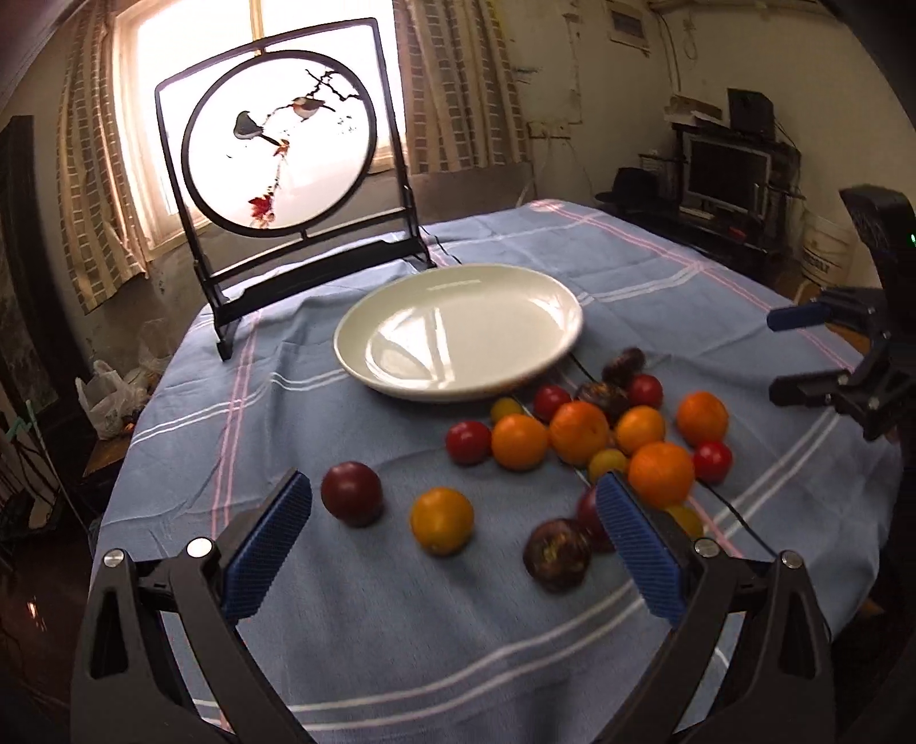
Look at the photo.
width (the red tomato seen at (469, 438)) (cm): 3.1
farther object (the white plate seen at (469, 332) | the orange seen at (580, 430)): white plate
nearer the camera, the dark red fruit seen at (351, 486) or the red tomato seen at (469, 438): dark red fruit
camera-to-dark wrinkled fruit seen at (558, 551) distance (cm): 15.8
